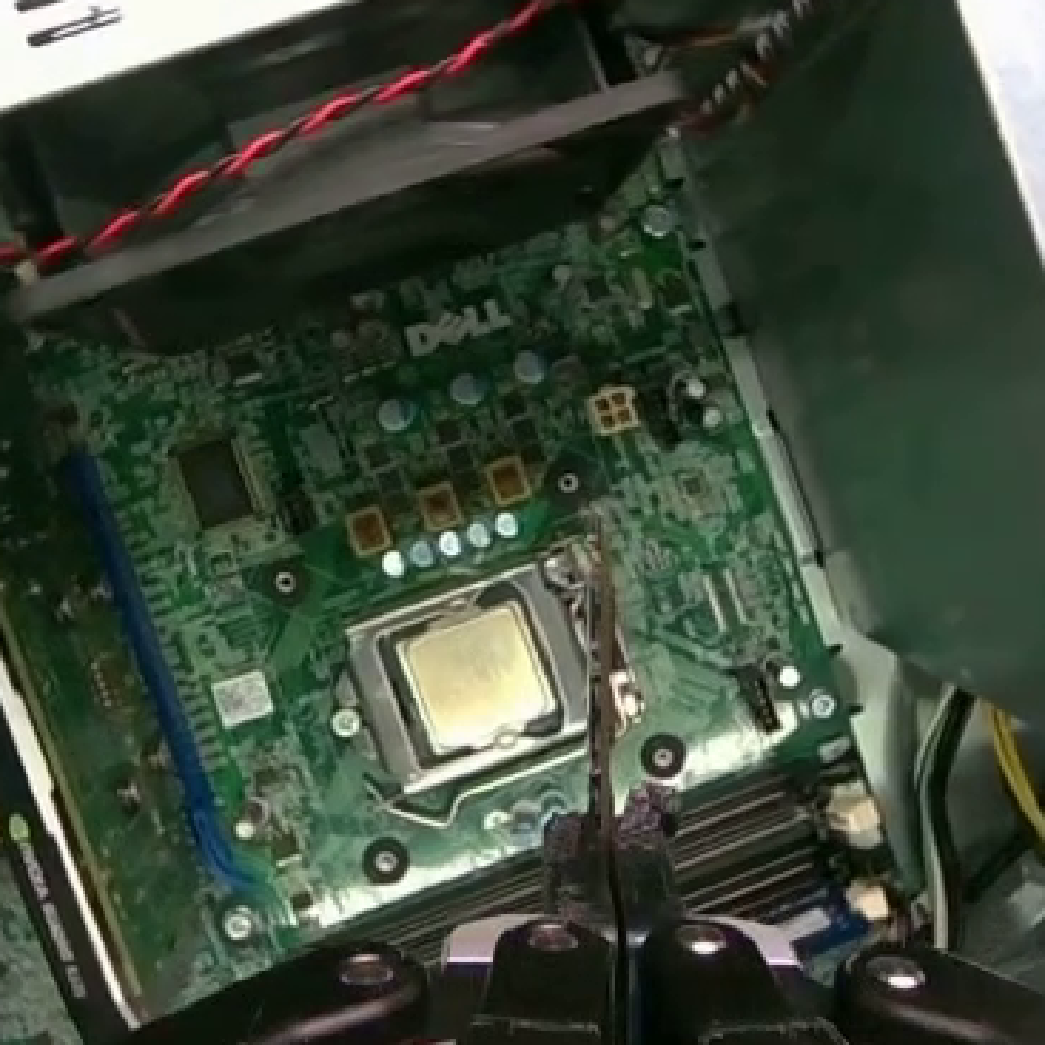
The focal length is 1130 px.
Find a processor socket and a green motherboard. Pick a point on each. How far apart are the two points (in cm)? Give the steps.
Processor socket: at (471, 679), depth ~ 28.0 cm
Green motherboard: at (357, 508), depth ~ 28.3 cm
Difference in the image plane ~ 5.1 cm
Depth difference = 28.3 - 28.0 = 0.3 cm
Total distance = sqrt(difference in the image plane**2 + depth difference**2) = sqrt(5.1**2 + 0.3**2) = 5.1 cm
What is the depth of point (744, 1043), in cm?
9.3
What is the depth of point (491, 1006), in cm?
10.1
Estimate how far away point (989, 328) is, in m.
0.172
